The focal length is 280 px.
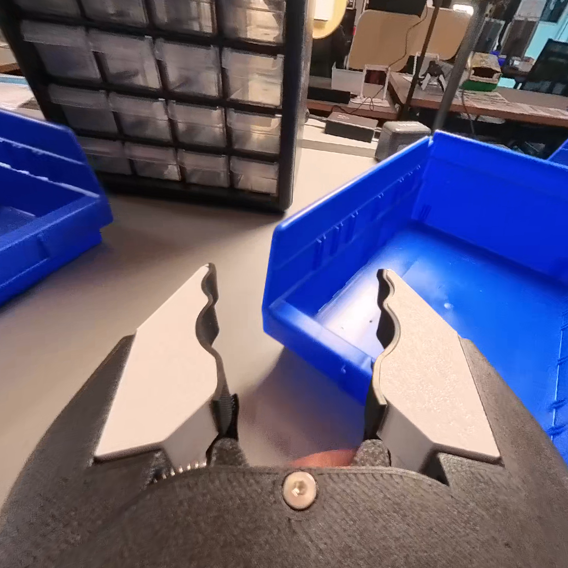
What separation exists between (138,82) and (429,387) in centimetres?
36.4

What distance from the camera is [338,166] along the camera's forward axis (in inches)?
19.13

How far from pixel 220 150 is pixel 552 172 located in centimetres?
33.9

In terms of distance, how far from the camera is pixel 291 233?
16.7cm

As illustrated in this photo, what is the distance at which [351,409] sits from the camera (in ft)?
0.622

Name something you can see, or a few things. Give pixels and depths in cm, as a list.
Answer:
- black parts cabinet (293,77): 26.3 cm
- grey tabletop (181,241): 31.2 cm
- blue plastic bin (475,256): 32.0 cm

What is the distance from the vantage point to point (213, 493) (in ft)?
0.161

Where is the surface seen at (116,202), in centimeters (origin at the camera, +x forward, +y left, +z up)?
(36.1, 19.9, 9.7)

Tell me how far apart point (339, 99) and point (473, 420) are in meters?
1.884

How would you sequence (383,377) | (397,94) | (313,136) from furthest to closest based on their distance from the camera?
(397,94)
(313,136)
(383,377)

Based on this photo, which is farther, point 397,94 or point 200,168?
point 397,94

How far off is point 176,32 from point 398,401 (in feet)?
1.113

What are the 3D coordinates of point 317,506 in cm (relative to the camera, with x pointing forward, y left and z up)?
(4.7, -0.6, -3.8)

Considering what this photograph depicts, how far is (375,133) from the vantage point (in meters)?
0.612

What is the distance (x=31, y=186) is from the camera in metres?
0.295

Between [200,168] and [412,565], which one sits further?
[200,168]

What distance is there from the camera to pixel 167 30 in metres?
0.264

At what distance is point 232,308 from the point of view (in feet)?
0.820
